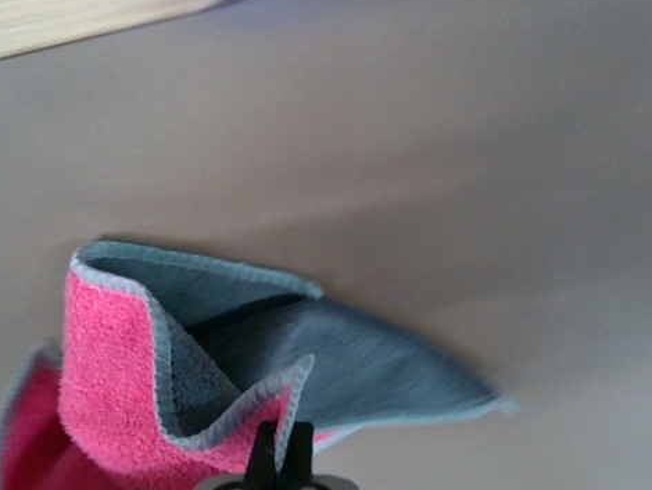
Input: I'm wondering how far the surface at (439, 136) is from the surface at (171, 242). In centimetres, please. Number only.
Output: 10.2
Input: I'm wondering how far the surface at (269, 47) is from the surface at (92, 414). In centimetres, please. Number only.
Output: 13.8
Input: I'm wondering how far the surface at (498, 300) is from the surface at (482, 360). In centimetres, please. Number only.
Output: 3.4
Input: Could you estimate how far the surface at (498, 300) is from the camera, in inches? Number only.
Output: 8.8
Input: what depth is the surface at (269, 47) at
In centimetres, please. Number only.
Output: 16.3
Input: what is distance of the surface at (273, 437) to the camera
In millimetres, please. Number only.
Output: 145
